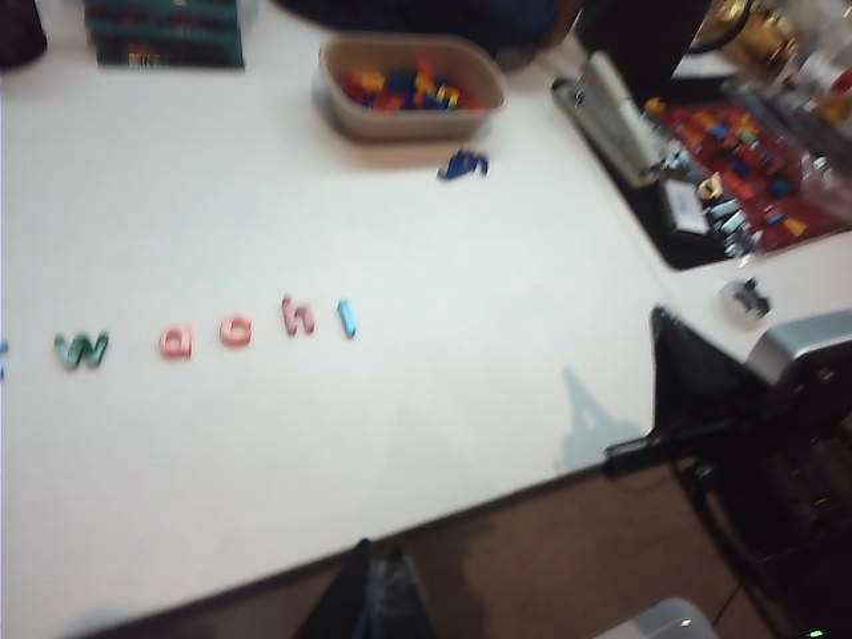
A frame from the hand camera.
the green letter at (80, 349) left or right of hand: left
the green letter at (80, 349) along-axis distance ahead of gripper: 28.0 cm
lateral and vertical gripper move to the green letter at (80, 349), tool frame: left: 23.2 cm and down: 13.5 cm
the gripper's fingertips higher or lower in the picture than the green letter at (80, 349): lower
